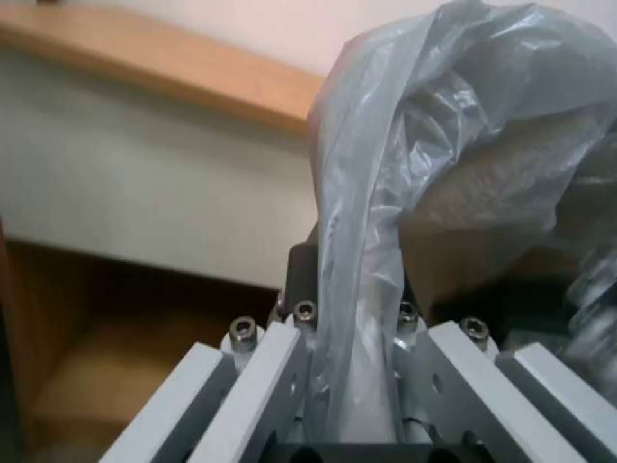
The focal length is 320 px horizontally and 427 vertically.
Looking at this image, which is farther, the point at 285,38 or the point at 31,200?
the point at 285,38

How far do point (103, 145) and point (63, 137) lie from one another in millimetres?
34

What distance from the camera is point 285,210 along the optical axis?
1.088ft

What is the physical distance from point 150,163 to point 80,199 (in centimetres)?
7.7

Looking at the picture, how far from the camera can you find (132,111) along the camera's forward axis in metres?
0.276

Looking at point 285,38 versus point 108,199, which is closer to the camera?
point 108,199

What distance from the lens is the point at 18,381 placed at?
0.387 meters

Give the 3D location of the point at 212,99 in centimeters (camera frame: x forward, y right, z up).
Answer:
(26.7, -8.1, 8.3)

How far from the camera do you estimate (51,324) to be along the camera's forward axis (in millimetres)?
426

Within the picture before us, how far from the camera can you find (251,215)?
329 millimetres

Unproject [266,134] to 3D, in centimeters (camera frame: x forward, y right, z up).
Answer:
(29.2, -3.8, 6.7)

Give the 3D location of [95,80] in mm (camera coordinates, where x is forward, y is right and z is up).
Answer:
(260, -178, 94)

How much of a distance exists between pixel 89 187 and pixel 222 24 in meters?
0.362

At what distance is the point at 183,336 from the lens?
56.0cm

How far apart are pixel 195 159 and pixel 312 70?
0.366 m

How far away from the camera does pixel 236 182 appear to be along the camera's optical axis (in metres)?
0.314

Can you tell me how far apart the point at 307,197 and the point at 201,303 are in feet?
1.287

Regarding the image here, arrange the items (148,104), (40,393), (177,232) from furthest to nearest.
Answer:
(40,393)
(177,232)
(148,104)

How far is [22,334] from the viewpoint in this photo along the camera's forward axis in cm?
37.2

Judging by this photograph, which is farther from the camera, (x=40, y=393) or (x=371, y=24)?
(x=371, y=24)

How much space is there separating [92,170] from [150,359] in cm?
30.4

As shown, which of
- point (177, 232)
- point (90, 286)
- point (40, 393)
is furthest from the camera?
point (90, 286)

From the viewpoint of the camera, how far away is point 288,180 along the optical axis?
0.319 meters
